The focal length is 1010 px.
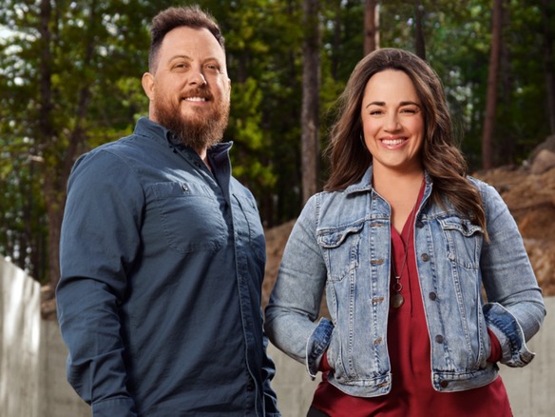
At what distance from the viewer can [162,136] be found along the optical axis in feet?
11.9

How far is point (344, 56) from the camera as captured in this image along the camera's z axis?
26.9 m

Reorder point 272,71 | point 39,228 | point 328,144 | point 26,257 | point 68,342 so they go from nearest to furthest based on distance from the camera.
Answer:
point 68,342, point 328,144, point 272,71, point 39,228, point 26,257

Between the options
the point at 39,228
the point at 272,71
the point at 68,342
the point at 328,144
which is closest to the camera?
the point at 68,342

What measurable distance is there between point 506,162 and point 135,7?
1074 cm

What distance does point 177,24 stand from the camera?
3748 millimetres

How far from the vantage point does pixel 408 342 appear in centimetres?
316

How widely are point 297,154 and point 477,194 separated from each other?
78.9ft

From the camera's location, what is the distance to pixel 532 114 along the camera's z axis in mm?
26188

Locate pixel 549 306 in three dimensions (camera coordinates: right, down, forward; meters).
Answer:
(2.33, 0.83, 8.59)

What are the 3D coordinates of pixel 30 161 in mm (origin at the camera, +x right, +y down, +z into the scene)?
(-6168, -1177, 25231)

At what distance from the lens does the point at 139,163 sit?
3423 mm

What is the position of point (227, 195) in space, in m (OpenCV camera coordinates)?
(-0.18, -0.05, 3.59)

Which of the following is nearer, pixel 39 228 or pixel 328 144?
pixel 328 144

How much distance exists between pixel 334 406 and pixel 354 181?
0.78m

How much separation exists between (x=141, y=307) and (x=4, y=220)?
4263 centimetres

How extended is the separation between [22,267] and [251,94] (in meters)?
27.7

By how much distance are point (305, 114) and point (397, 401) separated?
15.5 meters

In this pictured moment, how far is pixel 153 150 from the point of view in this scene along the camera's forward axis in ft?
11.7

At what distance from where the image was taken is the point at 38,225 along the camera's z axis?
3918 centimetres

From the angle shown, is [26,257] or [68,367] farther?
[26,257]

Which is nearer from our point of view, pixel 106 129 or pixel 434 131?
pixel 434 131

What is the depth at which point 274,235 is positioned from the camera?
68.5ft
